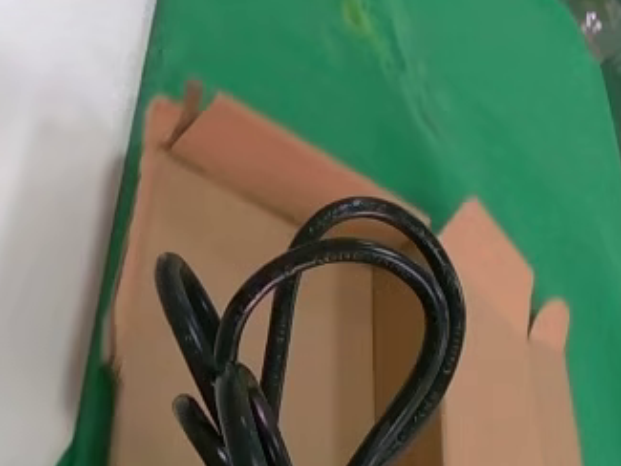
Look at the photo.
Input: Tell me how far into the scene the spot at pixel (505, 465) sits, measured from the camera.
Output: 50.1 centimetres
